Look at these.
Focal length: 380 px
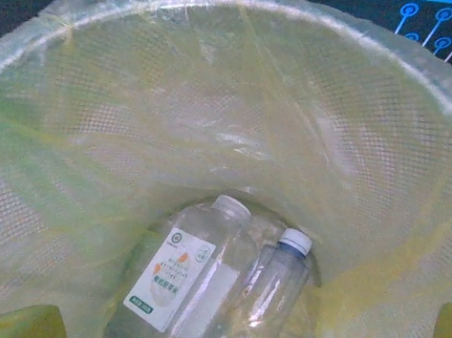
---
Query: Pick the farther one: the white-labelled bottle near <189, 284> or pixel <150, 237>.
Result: The farther one is pixel <150, 237>.
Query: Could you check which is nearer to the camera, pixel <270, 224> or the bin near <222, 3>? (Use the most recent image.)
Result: The bin near <222, 3> is nearer the lens.
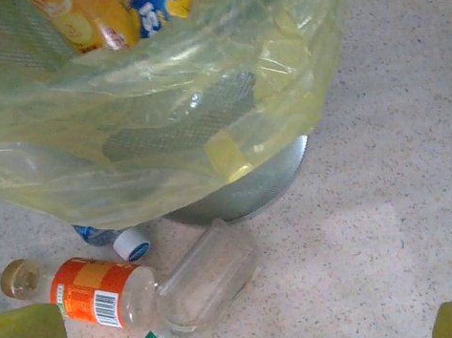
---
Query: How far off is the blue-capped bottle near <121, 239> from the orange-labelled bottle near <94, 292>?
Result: About 5.5 cm.
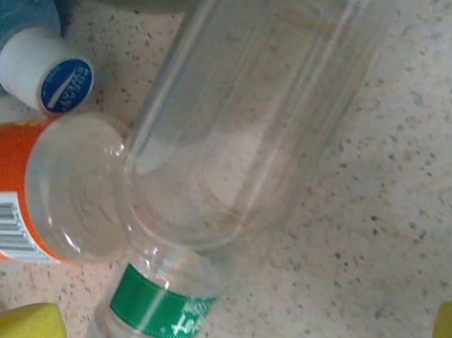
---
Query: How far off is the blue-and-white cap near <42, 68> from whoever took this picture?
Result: 14.2 cm, roughly.
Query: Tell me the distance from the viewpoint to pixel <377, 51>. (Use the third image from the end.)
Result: Pixel <377, 51> sits about 17.2 cm away.
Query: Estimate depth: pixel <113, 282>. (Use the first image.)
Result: Roughly 35.2 cm from the viewpoint.
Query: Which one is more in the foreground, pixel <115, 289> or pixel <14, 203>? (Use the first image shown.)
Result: Going with pixel <14, 203>.
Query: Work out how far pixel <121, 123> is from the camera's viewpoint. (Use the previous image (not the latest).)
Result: Roughly 14.4 cm from the viewpoint.
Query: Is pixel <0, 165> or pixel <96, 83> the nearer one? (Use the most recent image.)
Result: Pixel <0, 165>, by the look of it.
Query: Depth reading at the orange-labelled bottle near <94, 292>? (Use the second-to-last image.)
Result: It's 33.0 cm away.
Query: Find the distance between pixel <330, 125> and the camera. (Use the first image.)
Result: 22.7 cm.
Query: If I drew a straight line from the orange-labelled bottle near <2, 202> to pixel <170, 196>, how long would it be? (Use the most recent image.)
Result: Somewhere around 5.6 cm.
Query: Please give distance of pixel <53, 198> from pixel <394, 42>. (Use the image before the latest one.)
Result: 41.3 cm
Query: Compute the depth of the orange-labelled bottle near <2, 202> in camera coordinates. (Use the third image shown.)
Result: 12.6 cm from the camera.
